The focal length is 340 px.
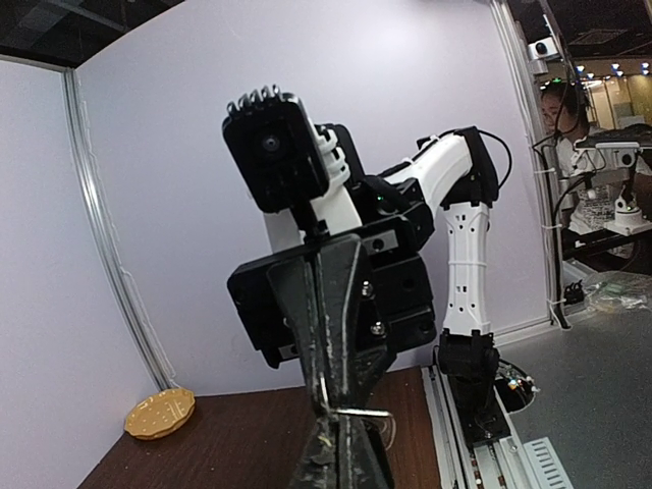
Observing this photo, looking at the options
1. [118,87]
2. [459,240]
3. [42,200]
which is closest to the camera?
[459,240]

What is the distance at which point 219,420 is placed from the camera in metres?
0.653

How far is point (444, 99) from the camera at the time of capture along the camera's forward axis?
0.594 metres

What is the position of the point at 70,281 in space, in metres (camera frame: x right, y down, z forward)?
(-0.621, 0.064, 0.638)

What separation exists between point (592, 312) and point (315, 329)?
2.537 ft

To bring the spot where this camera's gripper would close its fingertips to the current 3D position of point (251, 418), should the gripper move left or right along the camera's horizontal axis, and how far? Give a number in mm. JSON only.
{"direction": "left", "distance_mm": 176}

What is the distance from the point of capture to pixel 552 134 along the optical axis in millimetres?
548

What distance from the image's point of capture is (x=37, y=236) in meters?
0.561

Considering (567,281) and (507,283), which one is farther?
(567,281)

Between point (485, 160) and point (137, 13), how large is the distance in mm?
3267

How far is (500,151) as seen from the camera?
0.603 m

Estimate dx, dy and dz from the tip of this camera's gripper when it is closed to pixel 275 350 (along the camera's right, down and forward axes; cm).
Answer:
(-3.5, 0.3, 9.5)

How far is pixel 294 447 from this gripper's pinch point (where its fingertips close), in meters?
0.526

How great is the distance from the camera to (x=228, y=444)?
56.7 cm

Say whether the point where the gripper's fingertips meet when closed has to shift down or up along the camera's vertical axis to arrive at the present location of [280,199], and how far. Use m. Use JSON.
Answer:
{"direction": "up", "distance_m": 0.077}

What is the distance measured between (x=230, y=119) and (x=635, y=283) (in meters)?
0.897

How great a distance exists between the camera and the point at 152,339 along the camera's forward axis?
81.9 cm

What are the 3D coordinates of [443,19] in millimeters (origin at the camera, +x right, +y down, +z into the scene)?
(215, -467, 551)

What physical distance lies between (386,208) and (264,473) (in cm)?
47.4

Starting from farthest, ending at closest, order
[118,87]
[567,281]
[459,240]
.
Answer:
[567,281]
[118,87]
[459,240]

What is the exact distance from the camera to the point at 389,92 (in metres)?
0.605

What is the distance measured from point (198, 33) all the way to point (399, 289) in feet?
2.478

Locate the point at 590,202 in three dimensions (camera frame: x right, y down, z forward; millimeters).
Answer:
(1120, -230, 1213)

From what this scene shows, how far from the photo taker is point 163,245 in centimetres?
74.8

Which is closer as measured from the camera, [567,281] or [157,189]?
[157,189]

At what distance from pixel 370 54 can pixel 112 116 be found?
634 mm

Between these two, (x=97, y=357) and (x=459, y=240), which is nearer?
(x=459, y=240)
